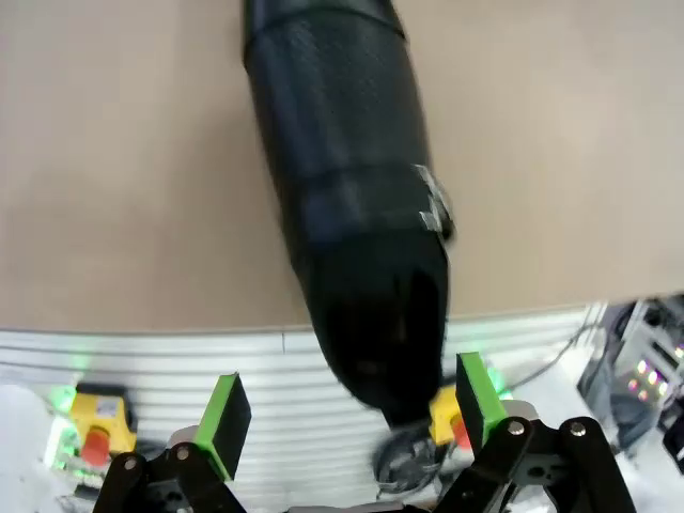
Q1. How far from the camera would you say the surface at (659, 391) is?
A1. 68.1 inches.

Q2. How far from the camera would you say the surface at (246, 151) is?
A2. 8.2 inches.

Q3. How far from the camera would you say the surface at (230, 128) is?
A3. 7.9 inches.

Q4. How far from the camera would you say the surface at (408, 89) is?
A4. 6.4 inches.

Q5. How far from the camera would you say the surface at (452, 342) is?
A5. 20.0 inches.

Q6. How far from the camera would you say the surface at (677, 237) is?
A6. 13.0 inches.

